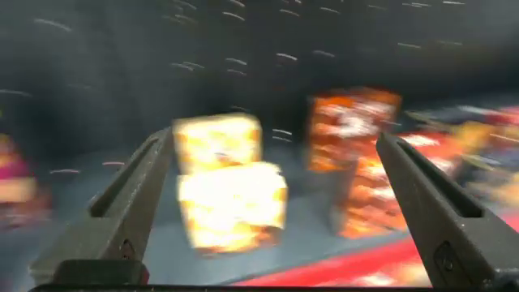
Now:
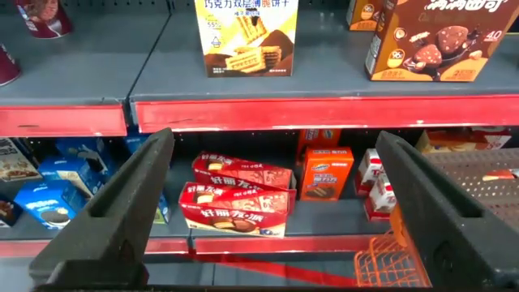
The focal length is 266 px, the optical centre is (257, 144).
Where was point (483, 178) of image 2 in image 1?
out of view
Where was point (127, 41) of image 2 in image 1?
hidden
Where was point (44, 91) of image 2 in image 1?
out of view
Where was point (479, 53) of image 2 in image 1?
hidden
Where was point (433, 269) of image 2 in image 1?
on the gripper
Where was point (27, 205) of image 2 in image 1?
out of view
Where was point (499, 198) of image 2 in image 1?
out of view
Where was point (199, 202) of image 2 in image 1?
out of view
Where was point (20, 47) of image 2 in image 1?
[19, 252]
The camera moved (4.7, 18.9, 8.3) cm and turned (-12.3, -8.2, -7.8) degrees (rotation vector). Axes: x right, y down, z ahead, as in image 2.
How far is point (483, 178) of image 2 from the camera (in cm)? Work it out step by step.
Match in image 1: out of view, so can't triangulate
Depth by eye ≈ 40.9 cm
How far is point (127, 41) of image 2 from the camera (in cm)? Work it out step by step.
Match in image 1: hidden, so can't triangulate
Depth by eye ≈ 44.1 cm
